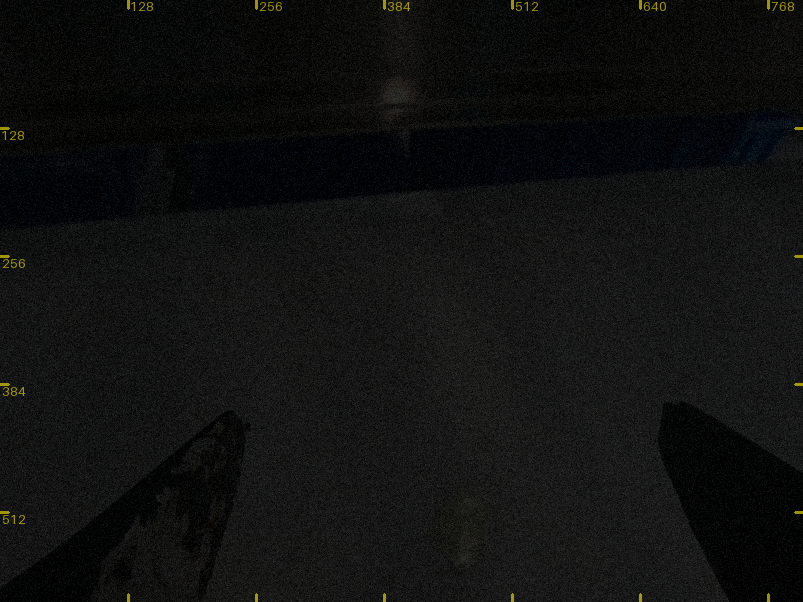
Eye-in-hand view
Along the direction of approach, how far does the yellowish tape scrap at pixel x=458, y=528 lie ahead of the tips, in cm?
Still 8.0 centimeters.
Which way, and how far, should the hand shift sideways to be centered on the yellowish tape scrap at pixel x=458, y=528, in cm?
Close to 1.4 centimeters right.
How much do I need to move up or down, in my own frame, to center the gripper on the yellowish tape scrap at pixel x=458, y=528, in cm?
That's 14.2 centimeters down, gripper frame.
